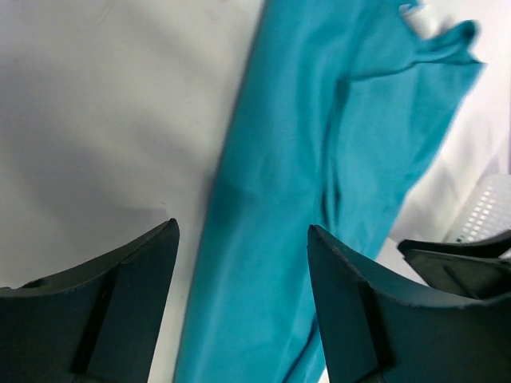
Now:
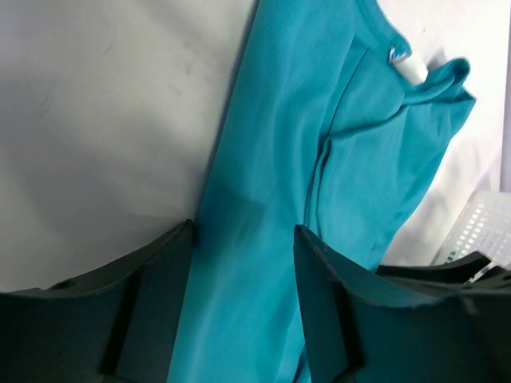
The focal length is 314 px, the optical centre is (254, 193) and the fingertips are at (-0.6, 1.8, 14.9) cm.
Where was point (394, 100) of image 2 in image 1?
[406, 52]
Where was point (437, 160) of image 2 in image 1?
[447, 121]
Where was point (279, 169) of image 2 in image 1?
[300, 106]
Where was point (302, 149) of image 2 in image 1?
[320, 91]
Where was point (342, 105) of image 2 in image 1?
[357, 52]
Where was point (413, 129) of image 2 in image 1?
[424, 86]
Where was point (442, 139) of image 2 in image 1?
[452, 98]
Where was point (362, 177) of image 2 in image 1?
[376, 130]
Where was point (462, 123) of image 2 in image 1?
[472, 83]
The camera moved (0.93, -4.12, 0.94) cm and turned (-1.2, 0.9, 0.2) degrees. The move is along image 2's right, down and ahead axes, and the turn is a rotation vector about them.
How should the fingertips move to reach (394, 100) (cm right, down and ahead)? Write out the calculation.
Match in image 1: (406, 52)
Lens distortion: small
With the camera's turn undone = (406, 52) rotated by (1.2, -0.9, -0.2) degrees = (401, 45)
Parallax in y = 45 - 100 = -55 px
Pixels from centre = 45 - 193 = -148 px
Depth = (focal length · move down - pixels from centre · move ahead) / parallax = (314 · (-4.12) - (-148) · 0.94) / (-55) = (-1293.68 - (-139.12)) / (-55) = -1154.56 / (-55) = 21.0 cm
Right of the camera ≈ 9.5 cm
Down from the camera ≈ -6.3 cm
Offset = (right, down, depth) - fingertips = (9.5, -6.3, 21.0) - (-0.6, 1.8, 14.9) = (10.1, -8.1, 6.1) cm
Between the fingers? no
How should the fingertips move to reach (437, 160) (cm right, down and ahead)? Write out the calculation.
Match in image 1: (447, 121)
Lens distortion: small
With the camera's turn undone = (447, 121) rotated by (1.2, -0.9, -0.2) degrees = (441, 114)
Parallax in y = 114 - 160 = -46 px
Pixels from centre = 114 - 193 = -79 px
Depth = (focal length · move down - pixels from centre · move ahead) / parallax = (314 · (-4.12) - (-79) · 0.94) / (-46) = (-1293.68 - (-74.26)) / (-46) = -1219.42 / (-46) = 26.5 cm
Right of the camera ≈ 15.7 cm
Down from the camera ≈ -2.8 cm
Offset = (right, down, depth) - fingertips = (15.7, -2.8, 26.5) - (-0.6, 1.8, 14.9) = (16.3, -4.6, 11.6) cm
Between the fingers? no
